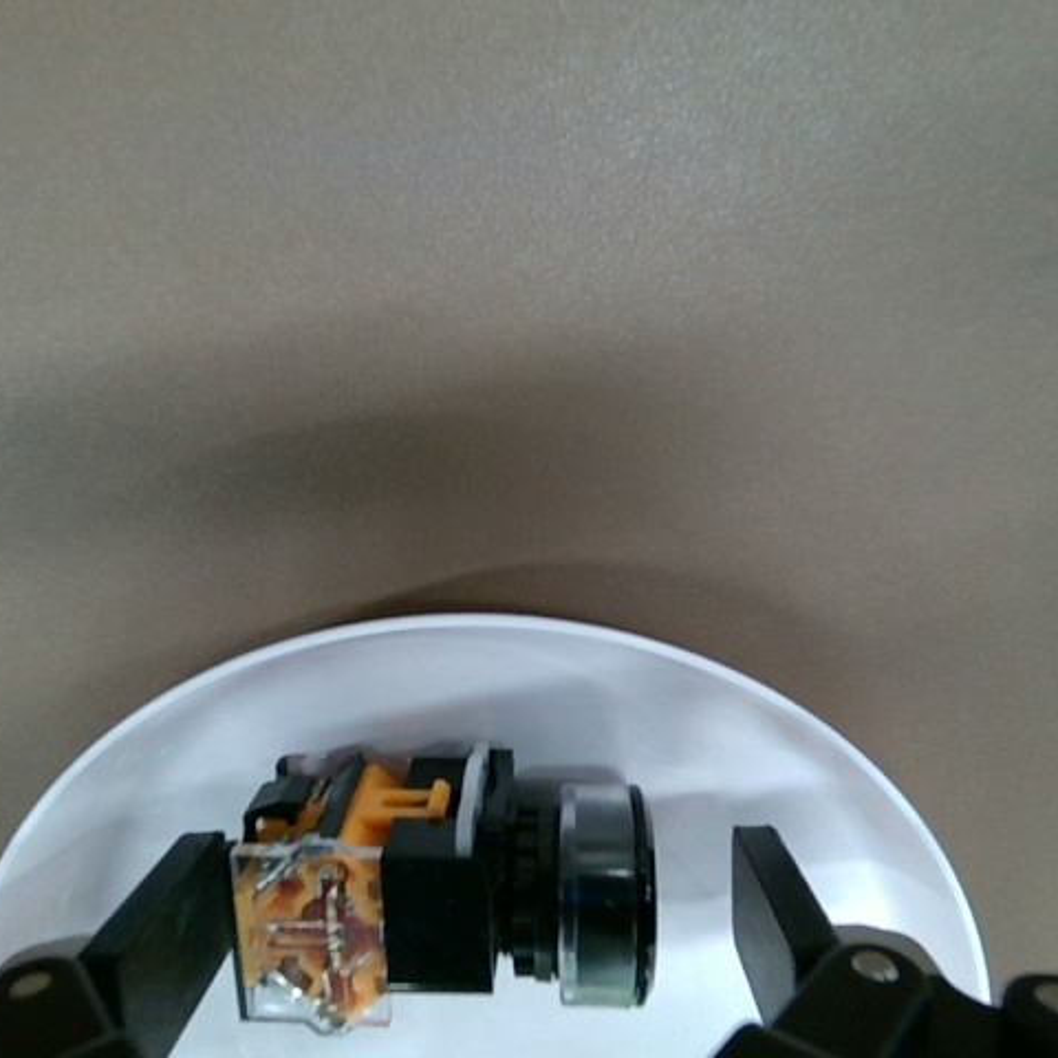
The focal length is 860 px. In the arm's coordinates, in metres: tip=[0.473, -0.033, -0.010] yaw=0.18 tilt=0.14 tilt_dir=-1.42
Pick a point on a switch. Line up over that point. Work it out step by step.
Switch: at (455, 882)
Where the gripper would land: (479, 842)
Error right in the picture: about -0.002 m
Error up in the picture: about 0.014 m (measured parallel to the ground, though from here the point appears below the landing spot)
Picture right, in the arm's axes = (cos(yaw), sin(yaw)) = (cos(0.18), sin(0.18)) = (0.984, 0.179)
Picture up, in the arm's axes = (-sin(yaw), cos(yaw)) = (-0.179, 0.984)
Move = error right * picture right + error up * picture up = -0.002 * (0.984, 0.179) + 0.014 * (-0.179, 0.984) = (-0.004, 0.013) m
New position = tip + move = (0.473, -0.033) + (-0.004, 0.013) = (0.469, -0.020) m
Distance to move = sqrt((-0.004)^2 + 0.013^2) = 0.014 m
Already lined up (within 0.02 m)? 0.014 < 0.02, so yes
